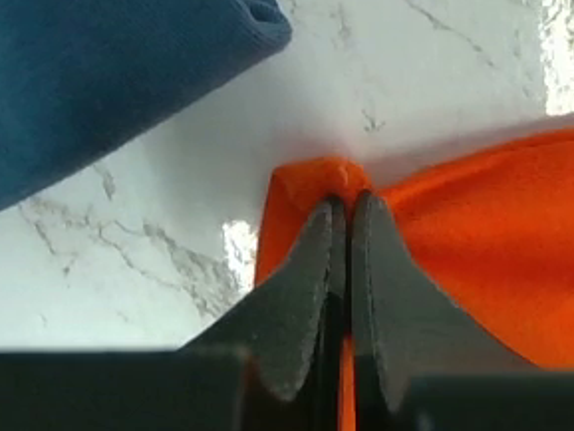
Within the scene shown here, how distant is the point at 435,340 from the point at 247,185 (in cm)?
8.1

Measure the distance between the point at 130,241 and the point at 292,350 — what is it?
0.088 metres

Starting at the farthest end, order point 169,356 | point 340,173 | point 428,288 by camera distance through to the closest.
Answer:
point 340,173
point 428,288
point 169,356

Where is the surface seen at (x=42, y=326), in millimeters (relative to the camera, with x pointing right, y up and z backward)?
(-51, -23, -172)

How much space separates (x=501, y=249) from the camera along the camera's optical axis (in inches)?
6.32

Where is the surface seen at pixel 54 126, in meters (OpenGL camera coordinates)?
(-0.031, 0.012, -0.108)

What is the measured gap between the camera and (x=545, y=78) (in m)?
0.148

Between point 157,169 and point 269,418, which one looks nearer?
point 269,418

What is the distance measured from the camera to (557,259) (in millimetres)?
161

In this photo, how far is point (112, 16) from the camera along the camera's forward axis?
3.90 inches

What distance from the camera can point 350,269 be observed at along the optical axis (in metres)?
0.113

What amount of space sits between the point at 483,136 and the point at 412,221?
0.023 m

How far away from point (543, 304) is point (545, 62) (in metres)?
0.053

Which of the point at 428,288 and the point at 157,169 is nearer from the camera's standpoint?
the point at 428,288

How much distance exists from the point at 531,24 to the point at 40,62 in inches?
3.54

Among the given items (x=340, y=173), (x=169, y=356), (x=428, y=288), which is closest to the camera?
(x=169, y=356)

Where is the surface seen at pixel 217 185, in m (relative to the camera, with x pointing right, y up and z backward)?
(-0.014, 0.006, -0.158)

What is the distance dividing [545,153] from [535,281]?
2.8cm

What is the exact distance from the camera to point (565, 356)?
6.82 inches

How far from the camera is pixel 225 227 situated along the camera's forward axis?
0.162m

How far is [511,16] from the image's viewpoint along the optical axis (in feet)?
0.467

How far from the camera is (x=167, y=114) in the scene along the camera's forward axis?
0.113 metres
